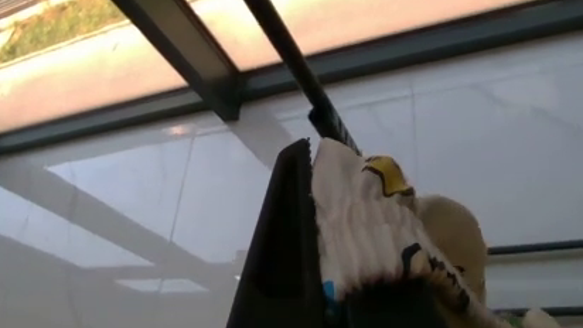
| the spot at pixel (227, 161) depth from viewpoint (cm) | 129.4 |
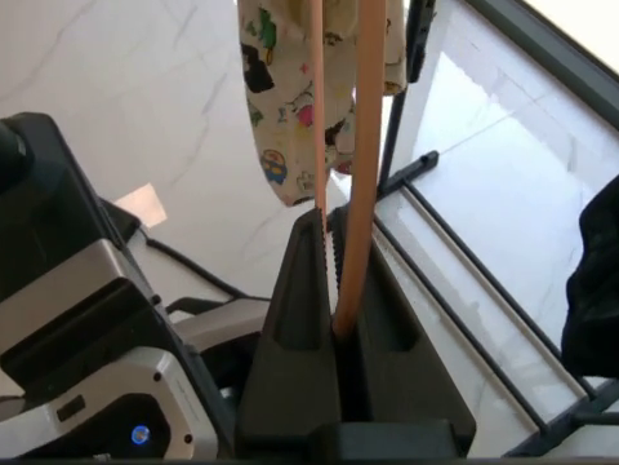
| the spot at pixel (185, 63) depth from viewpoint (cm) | 131.7 |
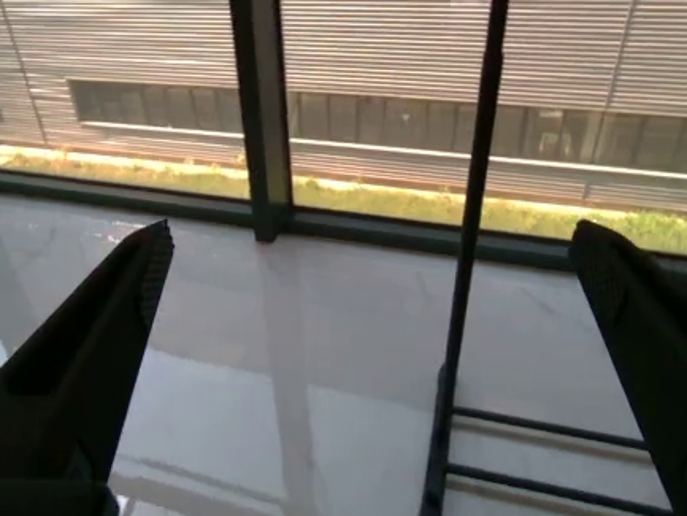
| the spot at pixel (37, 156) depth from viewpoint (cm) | 168.2 |
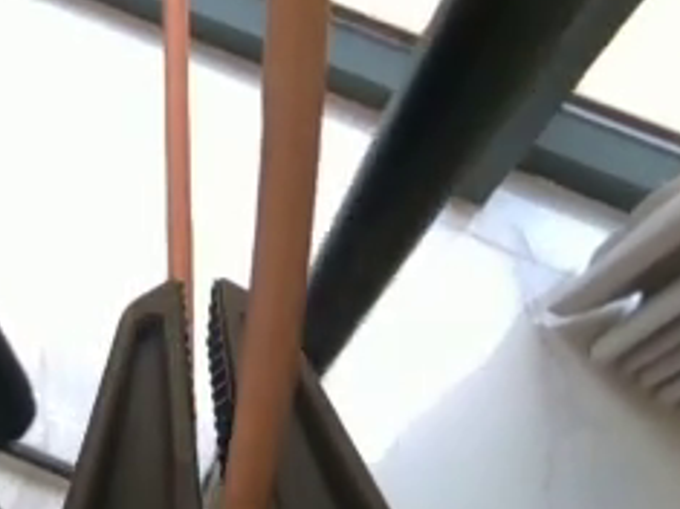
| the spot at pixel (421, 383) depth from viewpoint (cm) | 121.8 |
